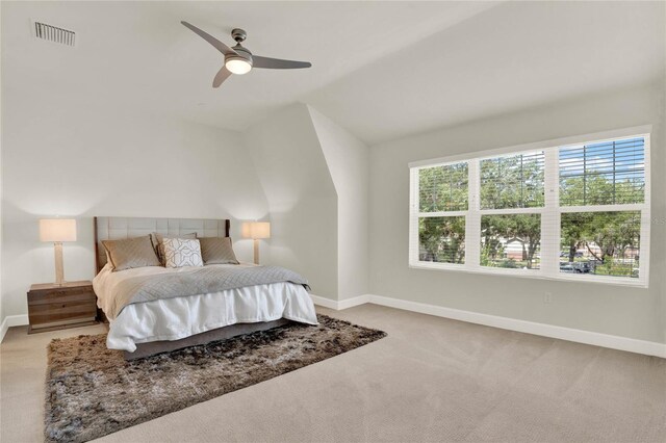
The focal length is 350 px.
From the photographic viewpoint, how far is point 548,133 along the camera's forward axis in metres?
3.60

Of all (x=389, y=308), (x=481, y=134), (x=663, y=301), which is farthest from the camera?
(x=389, y=308)

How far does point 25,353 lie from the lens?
3098 millimetres

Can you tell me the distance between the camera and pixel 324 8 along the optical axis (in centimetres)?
254

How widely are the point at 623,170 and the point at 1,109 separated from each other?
21.0 ft

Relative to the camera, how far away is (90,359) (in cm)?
291

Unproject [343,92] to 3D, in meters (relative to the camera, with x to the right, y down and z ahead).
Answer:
(0.13, -1.48, 3.98)

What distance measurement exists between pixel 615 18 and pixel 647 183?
1492mm

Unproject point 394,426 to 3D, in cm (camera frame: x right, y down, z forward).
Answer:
(36, 118, 200)

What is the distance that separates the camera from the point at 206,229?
5.33m

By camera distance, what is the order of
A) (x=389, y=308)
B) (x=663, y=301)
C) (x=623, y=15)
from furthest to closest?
(x=389, y=308) → (x=663, y=301) → (x=623, y=15)

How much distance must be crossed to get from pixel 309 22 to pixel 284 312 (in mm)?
2785

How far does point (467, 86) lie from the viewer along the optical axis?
11.5 ft

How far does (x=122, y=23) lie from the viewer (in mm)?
2703

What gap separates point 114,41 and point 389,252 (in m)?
3.92

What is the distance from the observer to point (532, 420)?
2.05 metres

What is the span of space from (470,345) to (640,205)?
6.49 feet

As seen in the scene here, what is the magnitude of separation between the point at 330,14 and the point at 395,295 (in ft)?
11.9

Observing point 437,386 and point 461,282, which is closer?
point 437,386

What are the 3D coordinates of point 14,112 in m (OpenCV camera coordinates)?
(-3.58, -1.22, 3.90)

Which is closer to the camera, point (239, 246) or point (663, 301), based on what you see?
point (663, 301)

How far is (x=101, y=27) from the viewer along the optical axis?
2752mm
